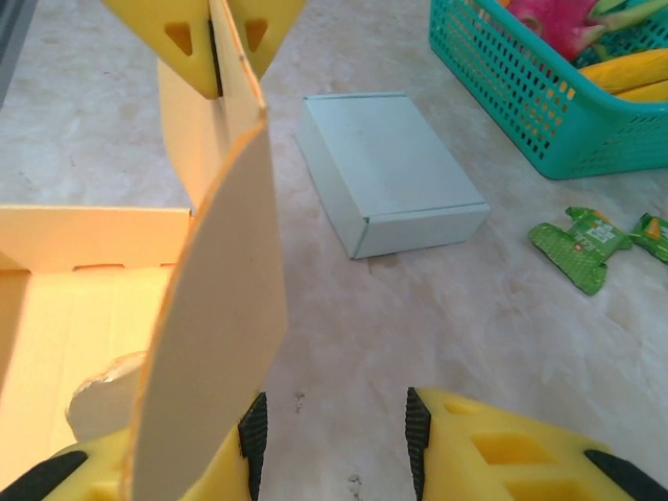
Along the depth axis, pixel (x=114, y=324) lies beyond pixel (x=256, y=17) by 134 millimetres.
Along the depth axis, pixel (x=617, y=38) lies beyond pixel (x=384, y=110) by 149 millimetres.
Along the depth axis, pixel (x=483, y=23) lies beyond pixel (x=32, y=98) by 62 millimetres.
